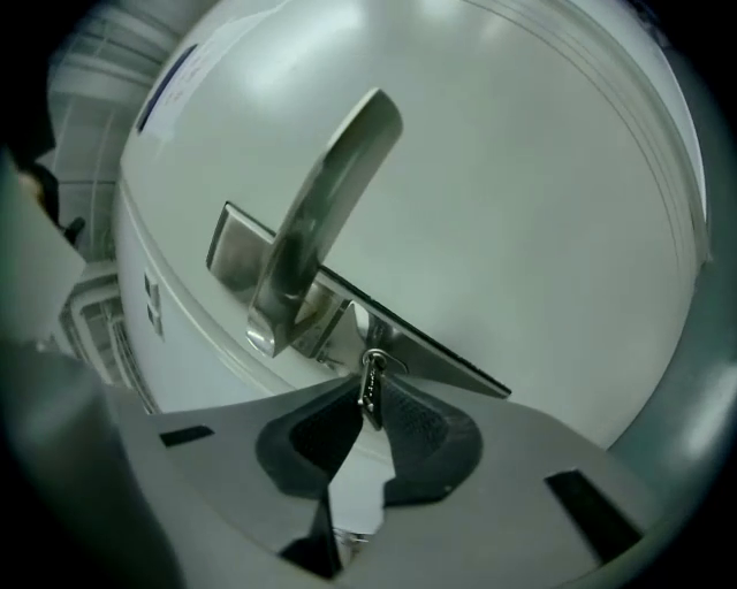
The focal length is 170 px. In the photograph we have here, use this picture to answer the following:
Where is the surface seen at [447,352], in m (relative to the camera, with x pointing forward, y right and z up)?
(0.140, 0.066, -0.054)

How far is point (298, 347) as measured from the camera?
14.4 cm

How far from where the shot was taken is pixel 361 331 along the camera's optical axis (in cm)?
13.7

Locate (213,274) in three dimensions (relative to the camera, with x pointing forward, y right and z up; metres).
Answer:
(0.149, -0.169, 0.017)

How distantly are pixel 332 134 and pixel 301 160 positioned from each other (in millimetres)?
34

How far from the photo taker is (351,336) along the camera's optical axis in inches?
5.46

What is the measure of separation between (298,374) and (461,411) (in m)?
0.15

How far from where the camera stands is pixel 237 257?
0.448 ft

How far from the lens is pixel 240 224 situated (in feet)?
0.42

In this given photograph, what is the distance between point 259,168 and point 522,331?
286 mm

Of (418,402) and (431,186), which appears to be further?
(431,186)

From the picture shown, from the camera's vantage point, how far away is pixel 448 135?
105 mm

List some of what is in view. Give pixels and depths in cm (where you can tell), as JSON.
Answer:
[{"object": "lock plate", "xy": [455, 362], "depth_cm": 13.6}, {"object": "door", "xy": [518, 207], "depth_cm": 10.9}, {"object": "key", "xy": [371, 385]}, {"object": "lever handle", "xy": [328, 207]}]

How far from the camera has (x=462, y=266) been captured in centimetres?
12.6

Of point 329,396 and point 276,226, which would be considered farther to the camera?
point 276,226

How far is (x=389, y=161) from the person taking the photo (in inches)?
4.57

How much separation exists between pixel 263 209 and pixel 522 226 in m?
0.22

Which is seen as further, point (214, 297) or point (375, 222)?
point (214, 297)
